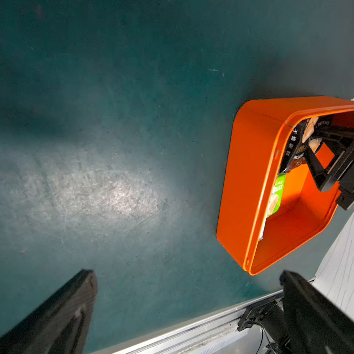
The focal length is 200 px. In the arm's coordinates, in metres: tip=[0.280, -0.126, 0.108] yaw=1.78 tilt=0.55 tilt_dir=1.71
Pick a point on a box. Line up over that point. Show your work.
Box: at (249, 183)
Spot straight below the gripper: (129, 186)
Offset right in the image: about 0.102 m
Offset up in the image: about -0.010 m
Image right, in the arm's axes = (cos(yaw), sin(yaw)) = (cos(1.78), sin(1.78)) = (-0.208, 0.978)
Image up, in the arm's axes = (-sin(yaw), cos(yaw)) = (-0.978, -0.208)
Move = offset right * image right + offset up * image up = 0.102 * (-0.208, 0.978) + (-0.010) * (-0.978, -0.208) = (-0.011, 0.102) m
Goal = tip + move = (0.280, -0.126) + (-0.011, 0.102) = (0.269, -0.024) m
Length of the move = sqrt((-0.011)^2 + 0.102^2) = 0.103 m
Already lined up (within 0.02 m)? 0.103 >= 0.02, so no
